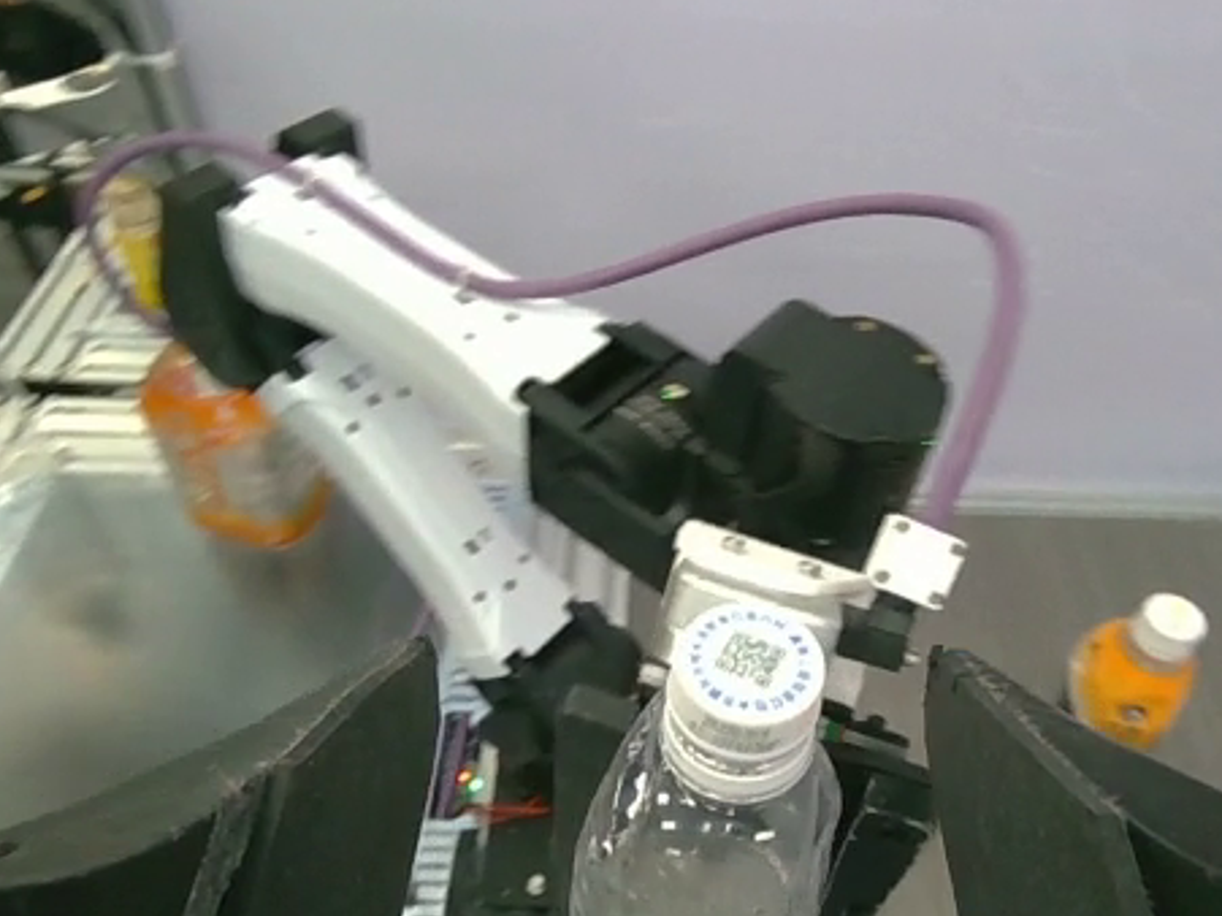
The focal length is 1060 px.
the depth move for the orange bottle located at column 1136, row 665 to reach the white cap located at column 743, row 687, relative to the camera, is closer
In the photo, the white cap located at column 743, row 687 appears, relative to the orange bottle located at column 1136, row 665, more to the left.
